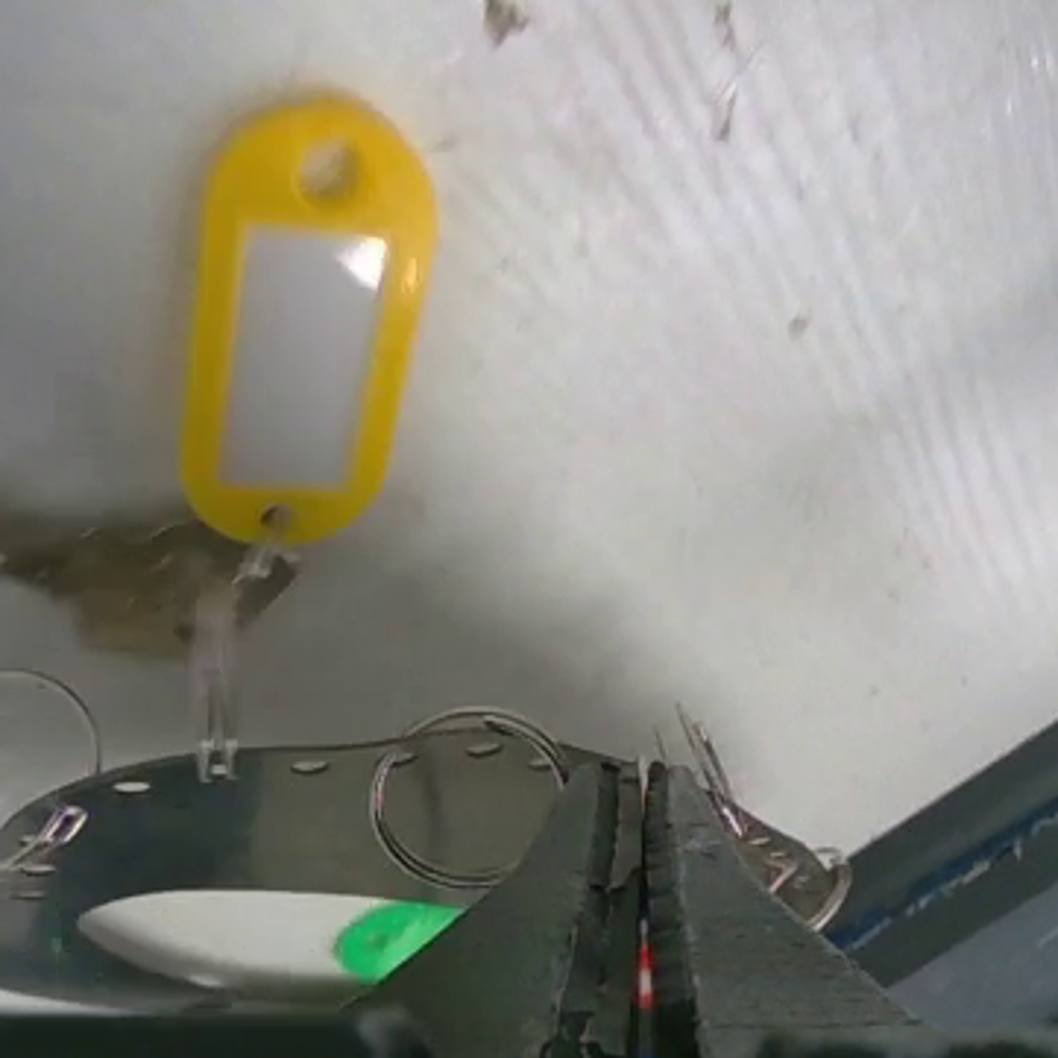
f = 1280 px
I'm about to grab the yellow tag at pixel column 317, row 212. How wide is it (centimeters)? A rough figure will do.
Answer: Best guess: 2 cm.
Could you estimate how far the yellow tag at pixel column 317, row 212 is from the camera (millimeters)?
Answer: It's about 119 mm away.
